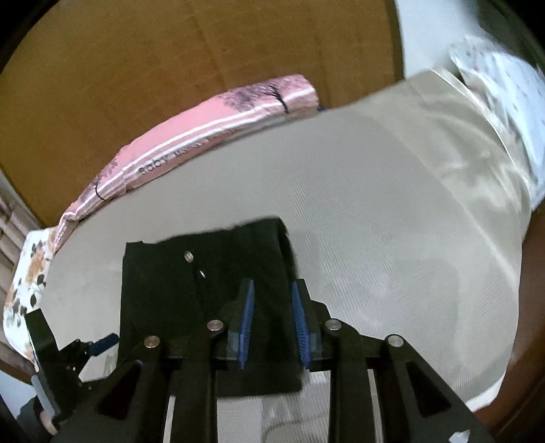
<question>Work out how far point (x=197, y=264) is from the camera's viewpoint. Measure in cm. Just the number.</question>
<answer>21.1</answer>
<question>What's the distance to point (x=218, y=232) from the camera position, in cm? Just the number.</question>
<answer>21.1</answer>
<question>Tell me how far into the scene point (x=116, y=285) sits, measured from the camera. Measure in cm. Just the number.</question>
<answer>30.5</answer>
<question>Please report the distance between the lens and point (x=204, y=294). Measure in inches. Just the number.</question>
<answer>7.9</answer>
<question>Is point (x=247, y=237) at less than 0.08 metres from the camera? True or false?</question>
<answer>false</answer>
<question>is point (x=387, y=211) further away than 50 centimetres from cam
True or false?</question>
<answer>false</answer>
